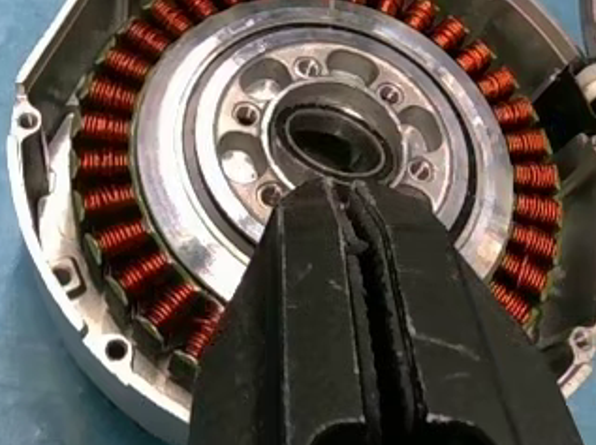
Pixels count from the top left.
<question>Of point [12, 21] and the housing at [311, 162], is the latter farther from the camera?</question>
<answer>Nope.</answer>
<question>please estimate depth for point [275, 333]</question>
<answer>65 millimeters.</answer>
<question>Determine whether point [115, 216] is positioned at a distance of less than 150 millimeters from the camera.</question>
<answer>Yep.</answer>
